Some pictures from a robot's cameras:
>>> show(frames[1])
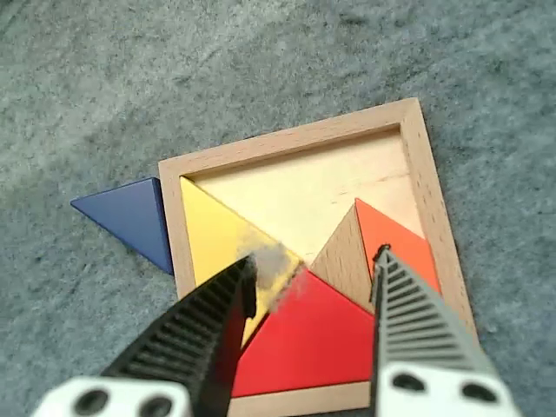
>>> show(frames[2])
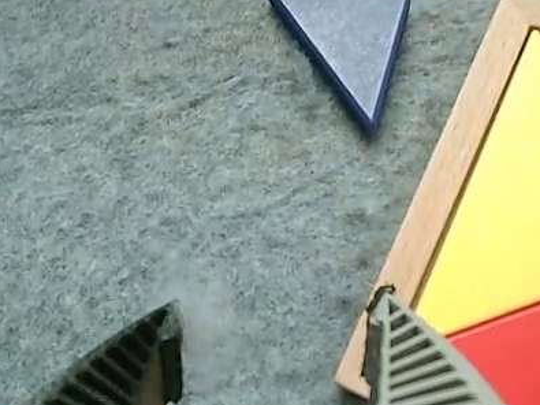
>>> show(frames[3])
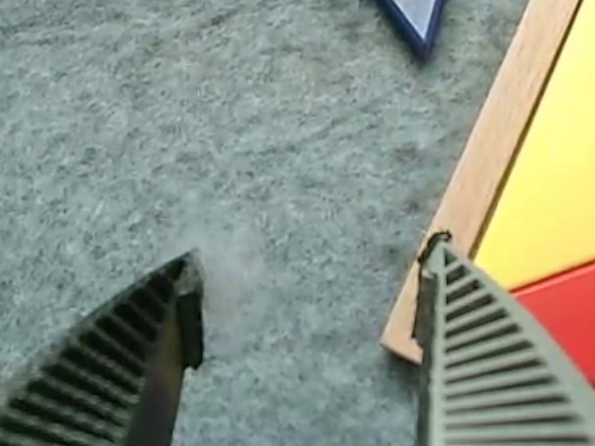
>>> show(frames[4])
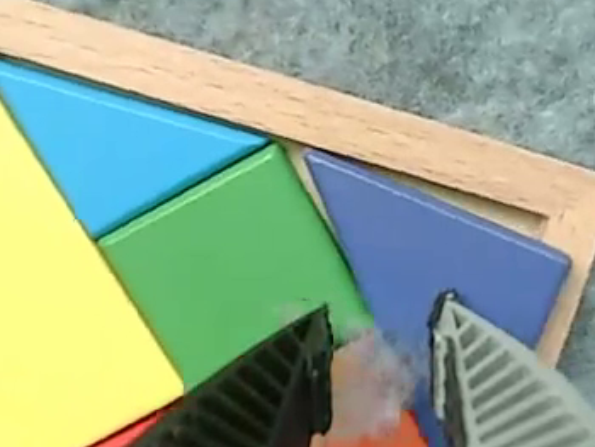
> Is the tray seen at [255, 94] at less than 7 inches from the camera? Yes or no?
yes
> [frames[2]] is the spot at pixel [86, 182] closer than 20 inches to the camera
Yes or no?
yes
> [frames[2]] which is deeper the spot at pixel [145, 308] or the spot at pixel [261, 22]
spot at pixel [261, 22]
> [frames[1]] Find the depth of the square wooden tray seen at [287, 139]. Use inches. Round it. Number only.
7
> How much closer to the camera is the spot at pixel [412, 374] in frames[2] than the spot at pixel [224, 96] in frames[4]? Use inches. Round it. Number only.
1
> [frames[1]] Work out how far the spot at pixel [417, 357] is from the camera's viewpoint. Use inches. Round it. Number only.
3
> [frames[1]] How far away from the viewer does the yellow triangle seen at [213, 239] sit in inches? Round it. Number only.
7
